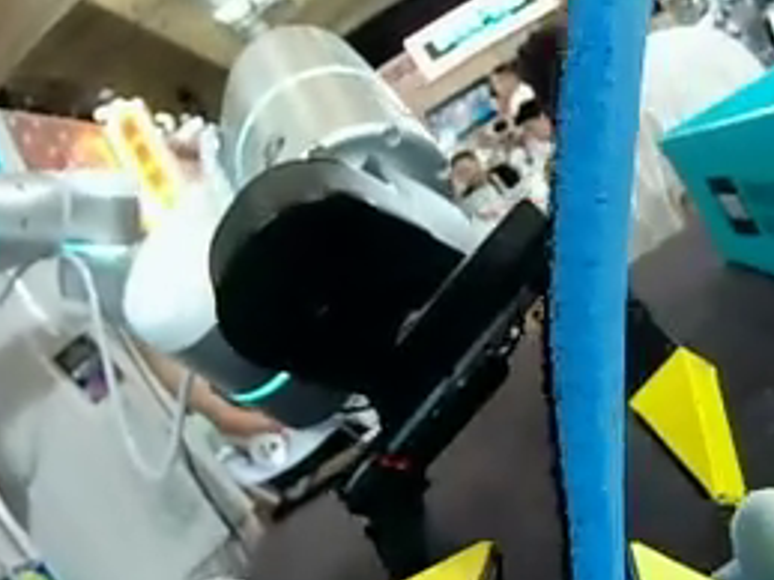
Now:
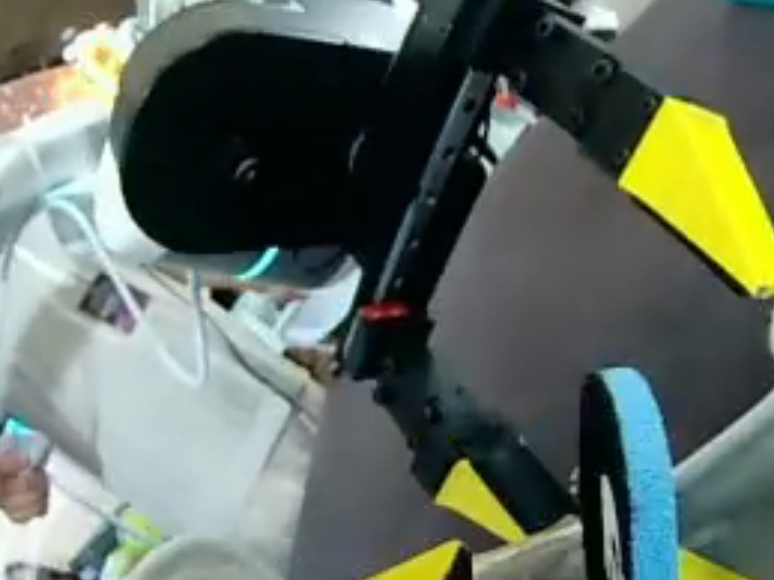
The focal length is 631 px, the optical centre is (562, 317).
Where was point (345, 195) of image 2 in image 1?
[388, 358]
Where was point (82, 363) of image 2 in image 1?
[38, 410]
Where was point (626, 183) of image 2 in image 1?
[635, 404]
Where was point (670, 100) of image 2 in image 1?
[681, 348]
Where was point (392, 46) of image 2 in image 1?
[466, 248]
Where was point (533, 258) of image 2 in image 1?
[501, 458]
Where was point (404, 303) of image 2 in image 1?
[410, 460]
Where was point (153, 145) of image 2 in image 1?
[273, 263]
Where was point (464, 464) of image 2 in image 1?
out of view
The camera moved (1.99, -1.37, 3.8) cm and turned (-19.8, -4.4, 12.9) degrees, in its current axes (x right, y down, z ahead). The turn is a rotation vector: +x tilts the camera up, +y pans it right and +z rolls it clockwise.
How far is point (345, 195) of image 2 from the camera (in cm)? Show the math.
In image 1: (388, 358)
Lens distortion: too large to triangulate
Depth by eye: about 17.6 cm
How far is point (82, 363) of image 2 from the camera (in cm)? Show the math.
In image 1: (38, 410)
Lens distortion: too large to triangulate
Depth by eye: about 68.0 cm
